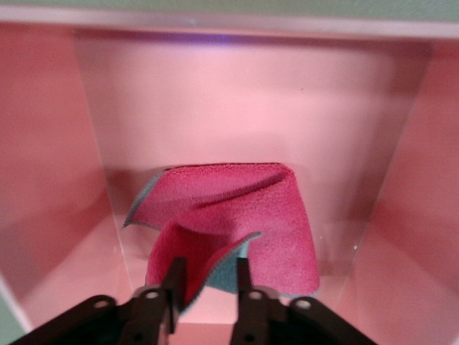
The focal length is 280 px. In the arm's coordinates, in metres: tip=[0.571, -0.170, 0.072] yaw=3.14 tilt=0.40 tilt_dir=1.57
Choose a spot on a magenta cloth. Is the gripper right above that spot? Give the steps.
Magenta cloth: at (208, 208)
Going straight down, the gripper lands at: (213, 261)
Error right in the picture ≈ -0.005 m
Error up in the picture ≈ 0.014 m
Picture right, in the arm's axes = (cos(yaw), sin(yaw)) = (cos(3.14), sin(3.14)) = (-1.000, 0.002)
Picture up, in the arm's axes = (-sin(yaw), cos(yaw)) = (-0.002, -1.000)
Move = error right × picture right + error up × picture up = -0.005 × (-1.000, 0.002) + 0.014 × (-0.002, -1.000) = (0.005, -0.014) m
Target = tip + move = (0.571, -0.170) + (0.005, -0.014) = (0.576, -0.184) m
Distance to move = √(0.005² + (-0.014)²) = 0.015 m
Lined up (within 0.02 m)? 0.015 < 0.02, so yes
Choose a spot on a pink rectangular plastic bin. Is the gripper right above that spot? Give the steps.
Pink rectangular plastic bin: at (109, 104)
Going straight down, the gripper lands at: (213, 261)
Error right in the picture ≈ -0.069 m
Error up in the picture ≈ 0.083 m
Picture right, in the arm's axes = (cos(yaw), sin(yaw)) = (cos(3.14), sin(3.14)) = (-1.000, 0.002)
Picture up, in the arm's axes = (-sin(yaw), cos(yaw)) = (-0.002, -1.000)
Move = error right × picture right + error up × picture up = -0.069 × (-1.000, 0.002) + 0.083 × (-0.002, -1.000) = (0.069, -0.083) m
Target = tip + move = (0.571, -0.170) + (0.069, -0.083) = (0.640, -0.253) m
Distance to move = √(0.069² + (-0.083)²) = 0.108 m
Lined up (within 0.02 m)? 0.108 ≥ 0.02, so no
